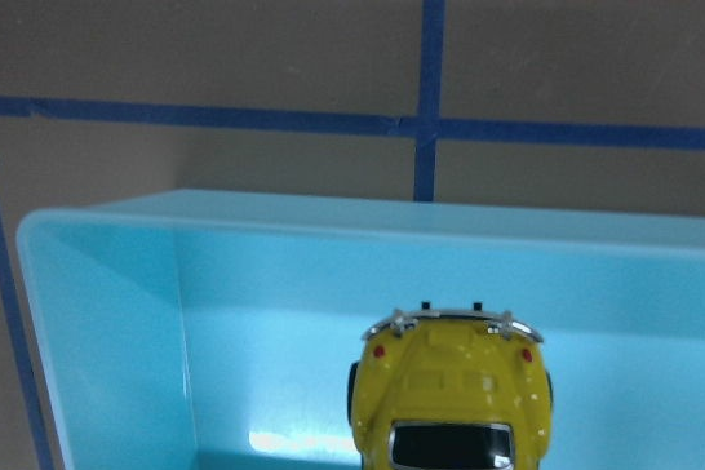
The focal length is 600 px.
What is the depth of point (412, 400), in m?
0.128
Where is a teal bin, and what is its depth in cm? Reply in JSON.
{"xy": [200, 316], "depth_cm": 33.6}
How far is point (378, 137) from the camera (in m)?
0.295
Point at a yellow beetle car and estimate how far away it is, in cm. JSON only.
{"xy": [449, 388], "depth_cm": 12.9}
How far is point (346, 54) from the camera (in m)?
0.283
